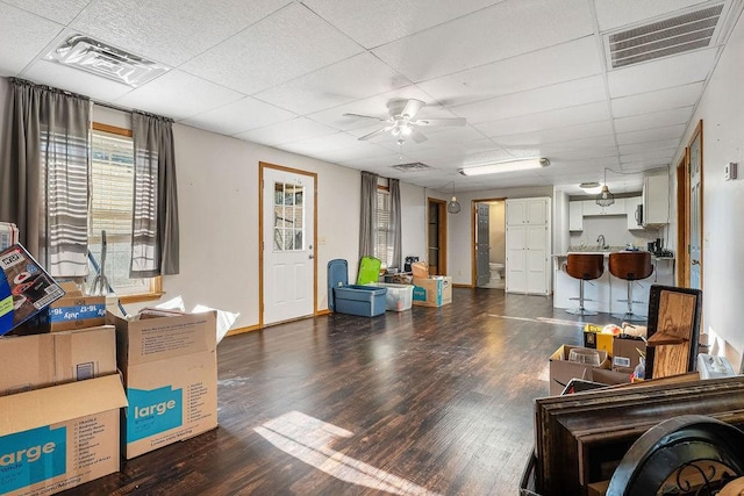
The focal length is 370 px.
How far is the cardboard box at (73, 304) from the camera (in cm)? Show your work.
Edge pixels: (47, 311), (106, 310)
Real size ~ 32.4 cm
Apparent size = sqrt((106 - 47)**2 + (311 - 310)**2) = 59 px
Depth = focal length * real size / apparent size = 370 * 32.4 / 59 = 203.2 cm
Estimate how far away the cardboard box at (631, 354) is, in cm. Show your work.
Edge pixels: (629, 337), (629, 372)
Real size ~ 23.8 cm
Apparent size = 372 - 337 = 35 px
Depth = focal length * real size / apparent size = 370 * 23.8 / 35 = 251.6 cm
